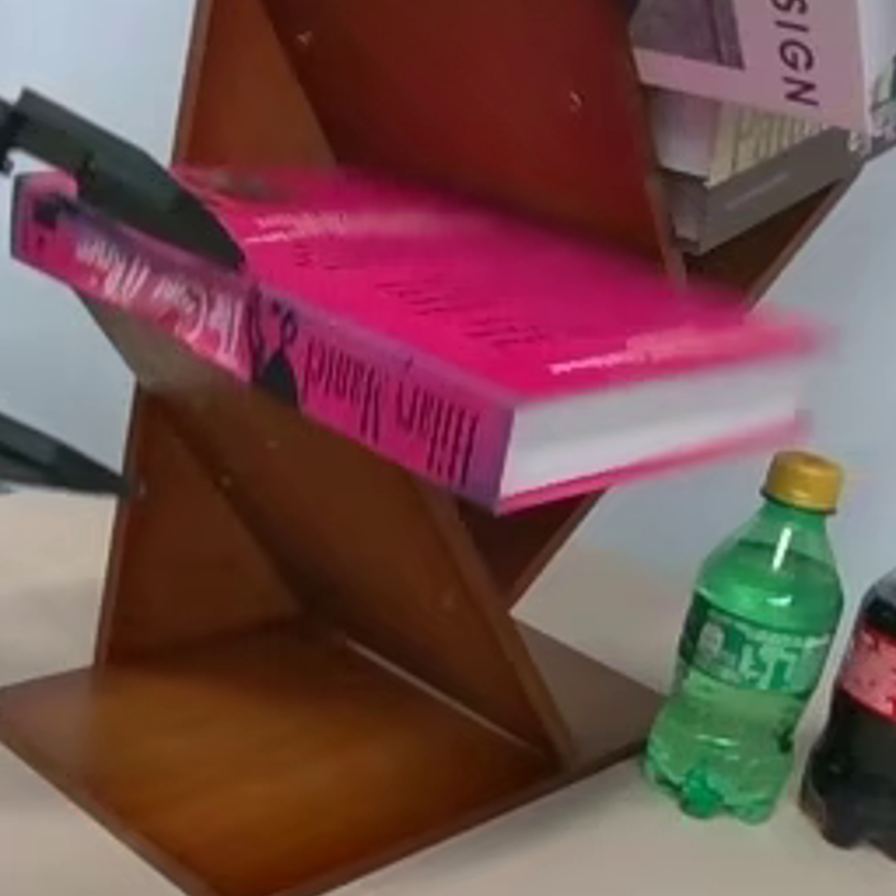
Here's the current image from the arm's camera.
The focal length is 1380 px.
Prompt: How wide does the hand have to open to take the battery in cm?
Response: not found

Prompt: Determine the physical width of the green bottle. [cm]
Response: 5.9 cm

